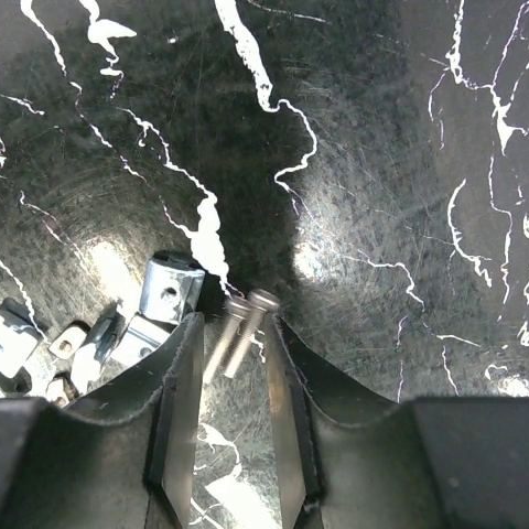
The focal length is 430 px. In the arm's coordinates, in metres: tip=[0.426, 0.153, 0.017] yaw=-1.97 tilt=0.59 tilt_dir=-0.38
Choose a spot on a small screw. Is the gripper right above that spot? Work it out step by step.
Small screw: pixel (261, 300)
Spot straight below the gripper: (233, 318)
Error right in the picture ≈ 0.010 m
Error up in the picture ≈ 0.007 m
Picture right, in the arm's axes = (cos(yaw), sin(yaw)) = (cos(-1.97), sin(-1.97)) = (-0.389, -0.921)
Picture up, in the arm's axes = (-sin(yaw), cos(yaw)) = (0.921, -0.389)
Move = error right * picture right + error up * picture up = 0.010 * (-0.389, -0.921) + 0.007 * (0.921, -0.389) = (0.003, -0.012) m
New position = tip + move = (0.426, 0.153) + (0.003, -0.012) = (0.429, 0.141) m
Distance to move = sqrt(0.003^2 + (-0.012)^2) = 0.012 m
Lined up (within 0.02 m)? 0.012 < 0.02, so yes
